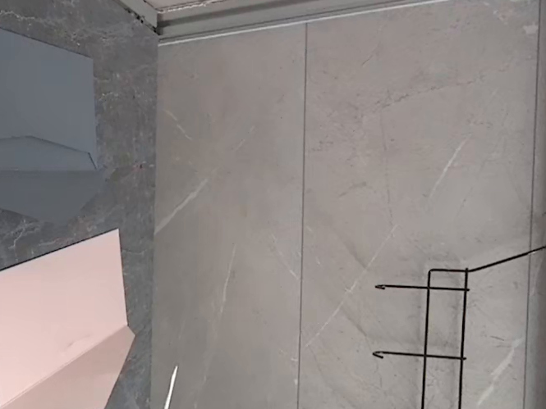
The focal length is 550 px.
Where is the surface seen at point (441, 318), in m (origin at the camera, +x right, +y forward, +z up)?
(0.191, 0.688, -0.129)

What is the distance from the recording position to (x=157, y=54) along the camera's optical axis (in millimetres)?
732

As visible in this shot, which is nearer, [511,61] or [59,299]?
[59,299]

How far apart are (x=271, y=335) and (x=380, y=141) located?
270 millimetres

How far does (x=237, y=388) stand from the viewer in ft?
2.47

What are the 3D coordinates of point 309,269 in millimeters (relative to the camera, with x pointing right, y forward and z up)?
(41, 736, -82)

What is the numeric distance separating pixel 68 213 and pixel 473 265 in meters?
0.46

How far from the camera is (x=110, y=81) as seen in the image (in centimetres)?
61.8

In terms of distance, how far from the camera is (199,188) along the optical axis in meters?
0.79

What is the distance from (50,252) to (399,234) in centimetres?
41.7

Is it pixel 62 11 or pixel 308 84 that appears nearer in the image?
pixel 62 11

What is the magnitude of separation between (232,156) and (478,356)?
15.05 inches

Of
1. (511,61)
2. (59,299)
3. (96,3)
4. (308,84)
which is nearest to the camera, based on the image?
(59,299)

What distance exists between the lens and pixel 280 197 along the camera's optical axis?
0.76 m

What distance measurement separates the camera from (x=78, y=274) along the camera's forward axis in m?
0.54

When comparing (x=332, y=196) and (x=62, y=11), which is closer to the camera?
(x=62, y=11)

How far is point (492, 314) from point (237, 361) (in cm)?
31.6

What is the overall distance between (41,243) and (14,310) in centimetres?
6.8

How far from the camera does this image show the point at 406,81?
0.72 meters

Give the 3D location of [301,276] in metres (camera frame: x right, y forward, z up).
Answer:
(0.032, 0.738, -0.091)

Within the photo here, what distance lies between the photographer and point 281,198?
0.75 metres

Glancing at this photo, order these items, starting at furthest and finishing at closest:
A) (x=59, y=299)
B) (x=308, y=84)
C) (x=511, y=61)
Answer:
1. (x=308, y=84)
2. (x=511, y=61)
3. (x=59, y=299)

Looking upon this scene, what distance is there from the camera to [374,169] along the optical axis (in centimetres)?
72.3
